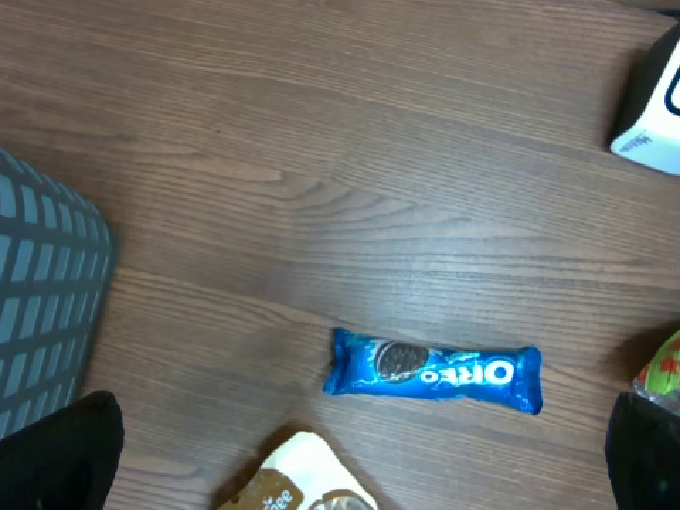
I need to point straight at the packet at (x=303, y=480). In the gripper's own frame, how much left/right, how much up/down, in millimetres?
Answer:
Left by 47 millimetres / down by 277 millimetres.
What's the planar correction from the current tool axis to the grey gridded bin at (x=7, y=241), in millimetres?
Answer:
Left by 183 millimetres / down by 26 millimetres.
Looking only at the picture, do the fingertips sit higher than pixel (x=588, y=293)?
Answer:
No.
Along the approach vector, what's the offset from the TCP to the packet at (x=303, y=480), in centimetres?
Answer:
20.0 centimetres.
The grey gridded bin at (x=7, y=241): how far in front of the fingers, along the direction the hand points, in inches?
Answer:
5.8 inches.
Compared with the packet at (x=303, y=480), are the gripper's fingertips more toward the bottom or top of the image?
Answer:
Top.
